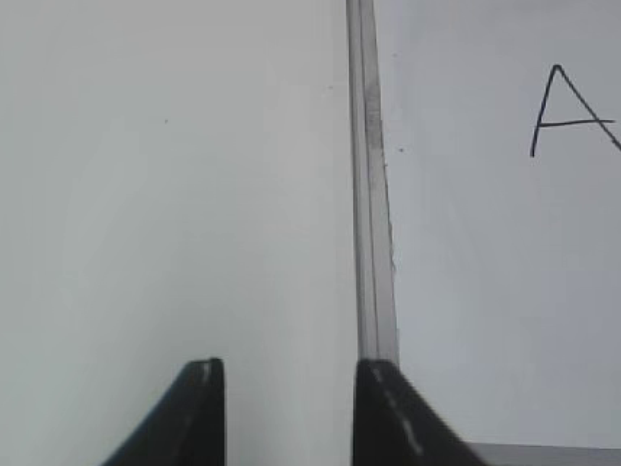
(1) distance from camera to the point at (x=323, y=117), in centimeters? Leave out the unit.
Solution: 47.4
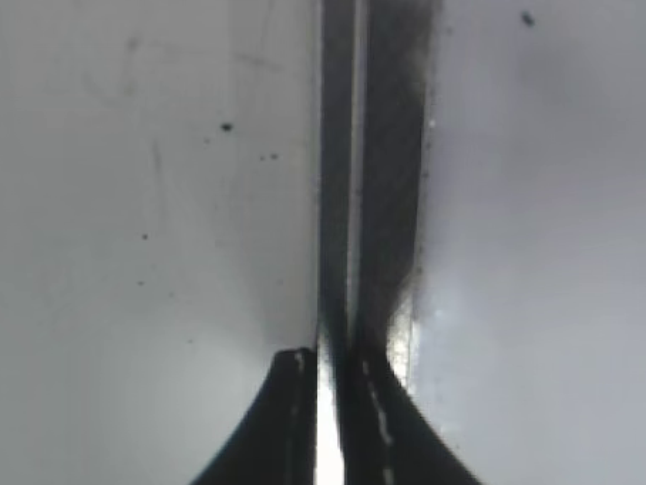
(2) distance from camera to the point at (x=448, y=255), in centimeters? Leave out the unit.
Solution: 11.9
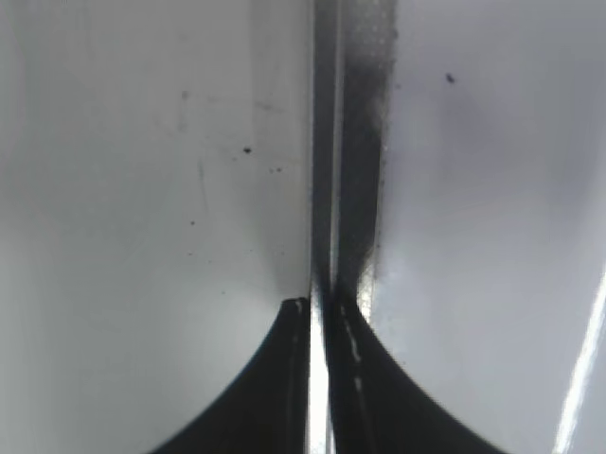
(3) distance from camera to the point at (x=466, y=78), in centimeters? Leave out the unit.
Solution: 10.4
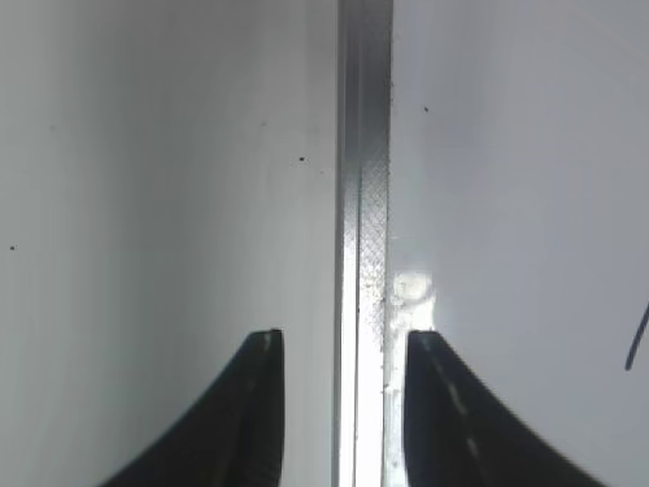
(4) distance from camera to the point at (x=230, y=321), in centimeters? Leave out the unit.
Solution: 24.7
